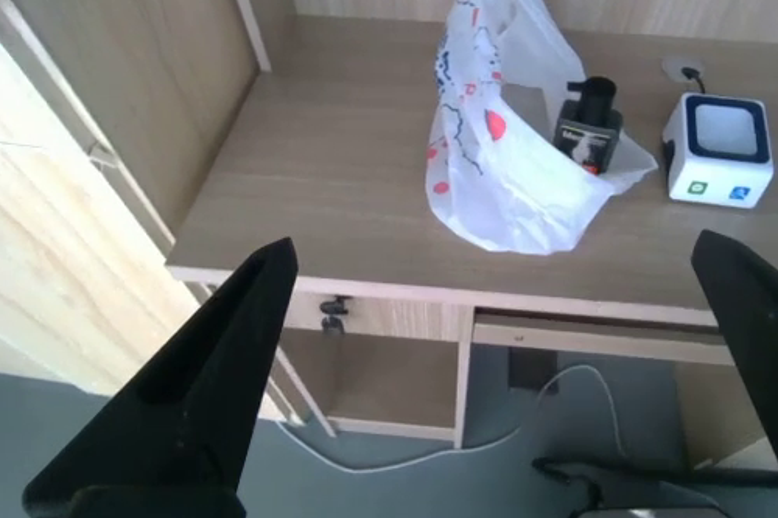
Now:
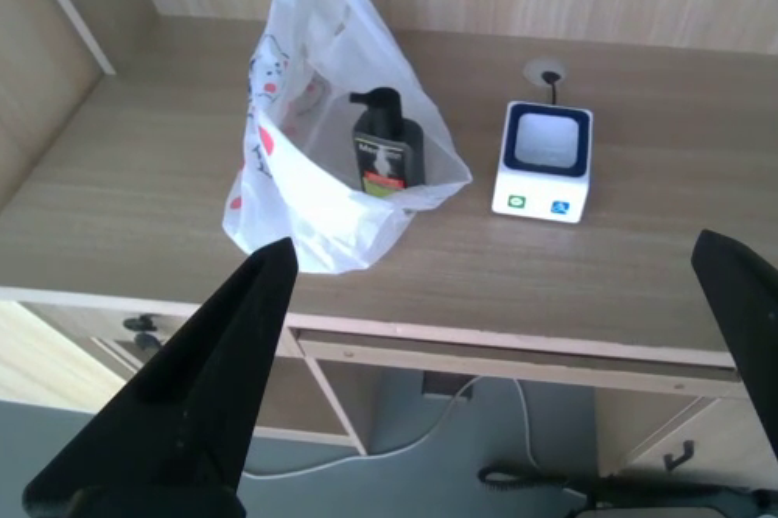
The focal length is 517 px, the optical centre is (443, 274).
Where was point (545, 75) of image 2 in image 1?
[684, 70]
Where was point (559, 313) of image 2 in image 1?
hidden
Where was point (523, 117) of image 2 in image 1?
[699, 108]
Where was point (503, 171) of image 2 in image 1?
[690, 158]
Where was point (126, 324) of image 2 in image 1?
[322, 307]
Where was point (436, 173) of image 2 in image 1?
[613, 161]
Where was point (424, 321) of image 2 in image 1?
[627, 300]
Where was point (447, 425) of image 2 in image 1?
[536, 419]
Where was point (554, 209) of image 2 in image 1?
[733, 194]
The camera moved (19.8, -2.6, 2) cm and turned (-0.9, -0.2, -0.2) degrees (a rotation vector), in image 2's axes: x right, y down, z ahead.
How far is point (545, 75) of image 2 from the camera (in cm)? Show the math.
In image 1: (684, 70)
Lens distortion: small
With the camera's turn undone = (684, 70) rotated by (0.9, 0.2, 0.2) degrees = (688, 61)
Parallax in x = 688 - 545 = 143 px
Pixels from centre = 688 - 443 = 245 px
Depth = (focal length * move right - pixels from centre * move ahead) / parallax = (517 * 19.8 - 245 * 2) / 143 = (10236.6 - 490) / 143 = 9746.6 / 143 = 68.2 cm
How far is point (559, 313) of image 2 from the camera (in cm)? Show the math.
In image 1: hidden, so can't triangulate
Depth by eye: about 48.5 cm
